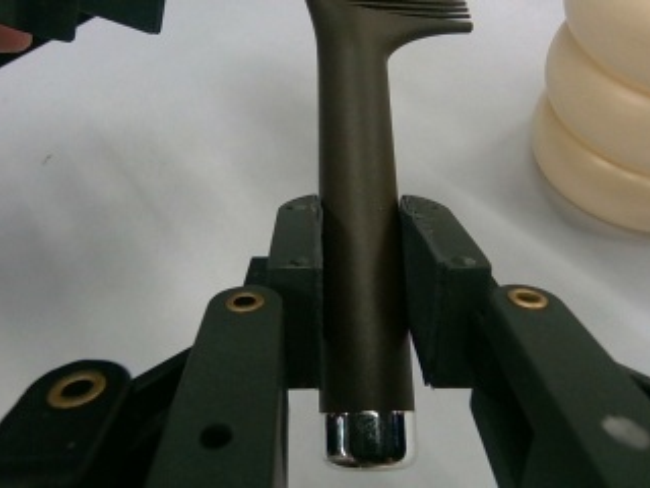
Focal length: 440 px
From where this photo was taken, how far away is the spot at 555,238? Round it. Say it as you would aloud.
=> nineteen centimetres
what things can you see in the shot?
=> there's a dark gripper, a dark comb-like tool with a silver end, a cream ringed object, part of another dark object at the top left and a white surface.
Where along the depth axis is the spot at 571,220, counting from the camera? Round it. Say it as you would aloud.
=> twenty centimetres
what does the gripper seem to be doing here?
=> it's gripping a comb-like tool by its handle.
Work out whether the spot at 76,64 or the comb handle at 360,204 is the more distant one.
=> the spot at 76,64
Could you estimate how far the spot at 516,238 is from the camera? Round it. Say it as you would aloud.
=> twenty centimetres
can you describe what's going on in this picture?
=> a dark gripper is holding a dark brown handle with a shiny silver end cap, and comb-like teeth show at its top. a cream-coloured object with stacked rounded rings stands to the right on a plain white surface. part of another dark object and a bit of what looks like a fingertip show at the top left.
